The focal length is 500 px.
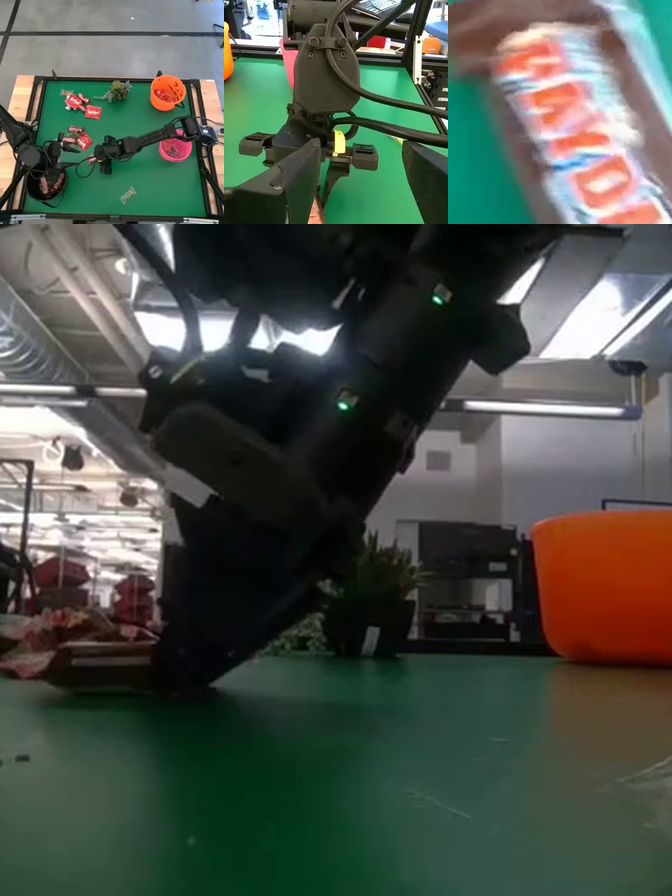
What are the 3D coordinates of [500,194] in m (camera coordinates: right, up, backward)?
(-0.013, -0.019, -0.112)

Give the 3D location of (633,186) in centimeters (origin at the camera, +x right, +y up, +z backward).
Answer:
(1.3, -1.3, -8.7)

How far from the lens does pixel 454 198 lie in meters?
0.113

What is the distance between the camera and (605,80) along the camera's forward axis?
0.093 m

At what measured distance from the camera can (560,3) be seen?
9.9 cm

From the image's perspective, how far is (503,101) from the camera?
9.5cm

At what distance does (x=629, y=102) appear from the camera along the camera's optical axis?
92 mm

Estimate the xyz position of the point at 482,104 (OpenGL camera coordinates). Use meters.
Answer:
(-0.018, 0.001, -0.119)

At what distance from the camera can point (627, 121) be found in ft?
0.297

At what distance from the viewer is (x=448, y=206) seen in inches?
4.45

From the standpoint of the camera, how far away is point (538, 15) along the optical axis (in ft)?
0.327

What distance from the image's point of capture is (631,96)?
92mm

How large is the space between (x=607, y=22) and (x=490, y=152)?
41 millimetres
